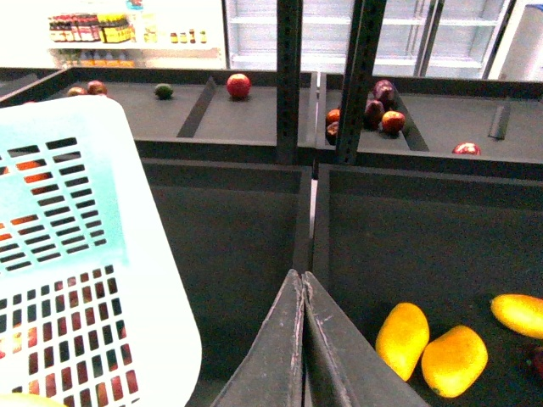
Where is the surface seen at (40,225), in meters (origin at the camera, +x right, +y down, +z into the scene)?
(-0.244, 0.019, 0.353)

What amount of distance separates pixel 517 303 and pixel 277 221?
1.503ft

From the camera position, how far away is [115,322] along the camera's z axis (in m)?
0.353

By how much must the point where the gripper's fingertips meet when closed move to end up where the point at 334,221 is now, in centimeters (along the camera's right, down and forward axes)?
(13.4, 0.9, 65.8)

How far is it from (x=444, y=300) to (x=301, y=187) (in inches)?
14.38

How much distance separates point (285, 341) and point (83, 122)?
30.2cm

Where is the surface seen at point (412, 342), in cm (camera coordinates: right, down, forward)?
(20.0, 19.1, 47.6)

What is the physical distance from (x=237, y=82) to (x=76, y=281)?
42.87 inches

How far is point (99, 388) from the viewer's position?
0.308 meters

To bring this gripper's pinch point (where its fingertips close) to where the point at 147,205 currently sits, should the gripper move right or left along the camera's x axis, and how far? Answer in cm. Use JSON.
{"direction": "left", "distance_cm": 9.2}

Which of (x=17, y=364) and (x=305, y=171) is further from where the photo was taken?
(x=305, y=171)

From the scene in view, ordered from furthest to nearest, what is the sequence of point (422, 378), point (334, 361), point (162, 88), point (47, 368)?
point (162, 88) > point (422, 378) > point (47, 368) > point (334, 361)

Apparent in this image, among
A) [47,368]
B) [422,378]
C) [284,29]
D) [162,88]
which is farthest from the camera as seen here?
[162,88]

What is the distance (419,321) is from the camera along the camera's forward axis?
50.5 cm

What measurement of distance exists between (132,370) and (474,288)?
579 millimetres

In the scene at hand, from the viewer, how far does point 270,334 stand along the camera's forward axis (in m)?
0.072

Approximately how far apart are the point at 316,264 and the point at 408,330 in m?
0.174

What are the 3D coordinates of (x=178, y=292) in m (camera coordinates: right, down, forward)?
(-0.054, 0.049, 0.196)

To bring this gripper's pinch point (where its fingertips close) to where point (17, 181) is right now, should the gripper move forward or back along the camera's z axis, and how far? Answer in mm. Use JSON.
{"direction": "forward", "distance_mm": 205}

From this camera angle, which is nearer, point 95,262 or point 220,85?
point 95,262

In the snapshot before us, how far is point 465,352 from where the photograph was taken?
1.522 feet

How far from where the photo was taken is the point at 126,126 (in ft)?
0.936

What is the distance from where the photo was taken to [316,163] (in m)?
0.874

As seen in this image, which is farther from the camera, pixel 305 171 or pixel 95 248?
pixel 305 171

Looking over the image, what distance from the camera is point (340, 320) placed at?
77 millimetres

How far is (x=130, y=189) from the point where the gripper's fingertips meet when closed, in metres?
0.188

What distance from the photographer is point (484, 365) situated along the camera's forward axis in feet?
1.529
